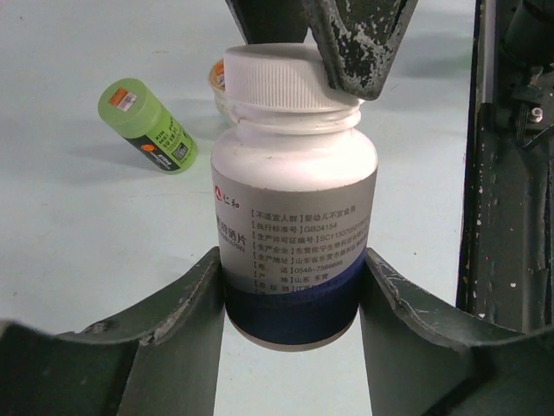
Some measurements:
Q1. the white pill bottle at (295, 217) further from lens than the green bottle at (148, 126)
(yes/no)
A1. No.

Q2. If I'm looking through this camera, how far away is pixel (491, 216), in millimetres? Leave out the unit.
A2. 330

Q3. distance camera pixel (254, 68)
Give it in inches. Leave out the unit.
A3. 3.7

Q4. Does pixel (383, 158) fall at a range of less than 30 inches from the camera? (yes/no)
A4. Yes.

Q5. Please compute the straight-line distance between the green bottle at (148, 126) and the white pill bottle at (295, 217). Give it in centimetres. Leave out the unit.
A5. 29.0

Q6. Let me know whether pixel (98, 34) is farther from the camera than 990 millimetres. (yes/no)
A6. No.

